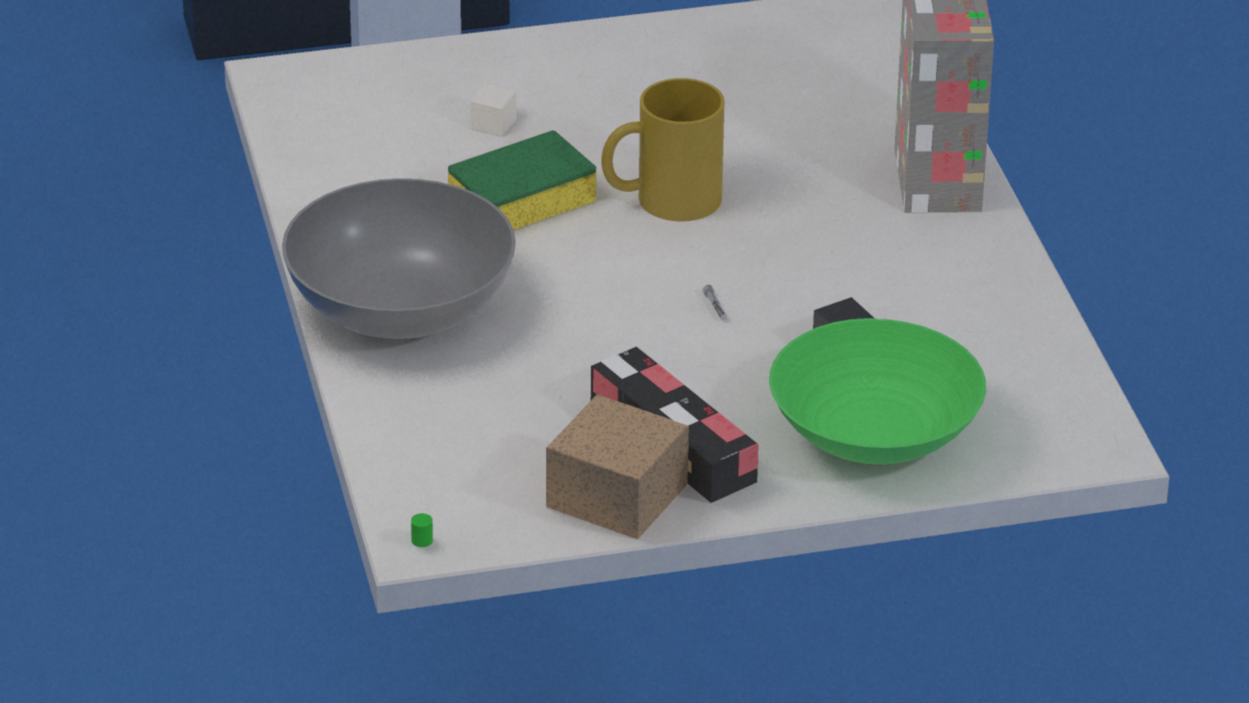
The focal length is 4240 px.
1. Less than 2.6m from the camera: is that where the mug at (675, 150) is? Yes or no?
no
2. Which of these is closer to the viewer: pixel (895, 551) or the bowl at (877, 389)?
the bowl at (877, 389)
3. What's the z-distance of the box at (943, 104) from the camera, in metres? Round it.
3.6m
